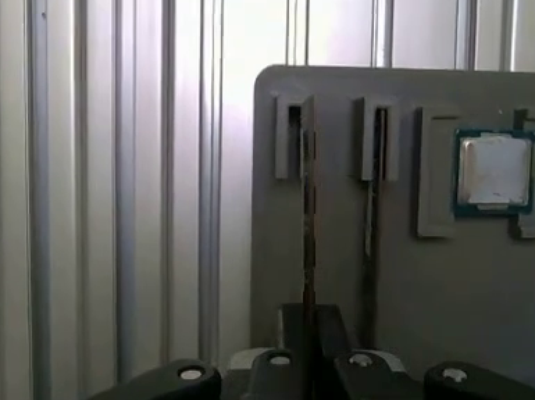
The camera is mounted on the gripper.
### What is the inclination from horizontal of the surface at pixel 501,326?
approximately 1°

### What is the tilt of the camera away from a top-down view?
approximately 7°

